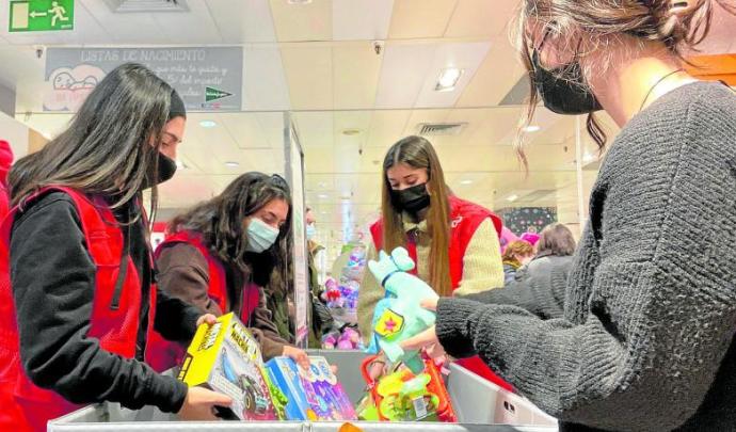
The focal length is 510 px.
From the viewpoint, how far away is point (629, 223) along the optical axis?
49cm

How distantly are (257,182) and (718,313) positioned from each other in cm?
160

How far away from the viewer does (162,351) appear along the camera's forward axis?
4.87ft

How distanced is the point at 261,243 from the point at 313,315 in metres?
1.54

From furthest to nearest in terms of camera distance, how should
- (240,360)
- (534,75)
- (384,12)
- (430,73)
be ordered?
(430,73), (384,12), (240,360), (534,75)

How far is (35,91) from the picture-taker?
16.4 feet

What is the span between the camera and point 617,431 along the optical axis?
54cm

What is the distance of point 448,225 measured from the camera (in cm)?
163

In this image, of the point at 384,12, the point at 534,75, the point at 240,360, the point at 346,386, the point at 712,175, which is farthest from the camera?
the point at 384,12

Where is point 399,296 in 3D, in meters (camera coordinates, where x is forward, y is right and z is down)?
(1.05, 0.06, 0.17)

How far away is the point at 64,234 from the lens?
0.86 metres

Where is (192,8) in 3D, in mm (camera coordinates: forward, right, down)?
(3688, -1277, -1514)

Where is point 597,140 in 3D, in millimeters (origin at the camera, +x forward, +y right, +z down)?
(864, 392, -129)

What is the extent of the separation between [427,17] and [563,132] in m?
2.65

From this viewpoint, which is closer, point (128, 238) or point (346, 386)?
point (128, 238)

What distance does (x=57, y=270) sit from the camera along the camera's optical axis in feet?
2.75

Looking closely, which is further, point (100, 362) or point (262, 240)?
point (262, 240)

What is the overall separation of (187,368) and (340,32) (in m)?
3.51

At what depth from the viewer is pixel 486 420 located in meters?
1.04

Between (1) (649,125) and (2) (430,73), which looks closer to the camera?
(1) (649,125)

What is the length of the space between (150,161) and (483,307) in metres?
0.83

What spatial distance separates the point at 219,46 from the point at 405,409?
3.68 meters

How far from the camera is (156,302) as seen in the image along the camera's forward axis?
1.32 meters
